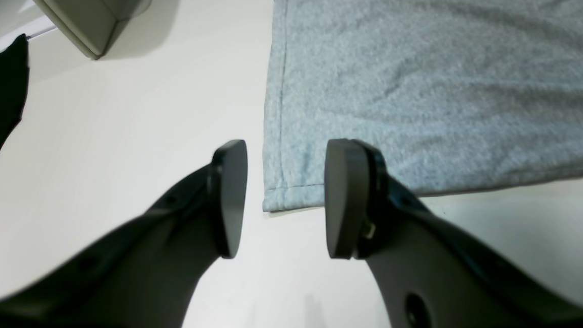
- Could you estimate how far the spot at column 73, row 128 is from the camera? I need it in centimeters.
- Around 42.2 centimeters
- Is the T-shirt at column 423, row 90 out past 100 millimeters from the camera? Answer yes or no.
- Yes
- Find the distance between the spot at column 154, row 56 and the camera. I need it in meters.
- Around 0.451 meters
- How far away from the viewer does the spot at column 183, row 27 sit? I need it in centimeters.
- Around 46.8 centimeters
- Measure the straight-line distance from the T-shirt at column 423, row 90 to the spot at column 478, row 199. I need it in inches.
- Around 4.7 inches
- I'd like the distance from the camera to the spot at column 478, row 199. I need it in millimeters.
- Around 212 millimeters
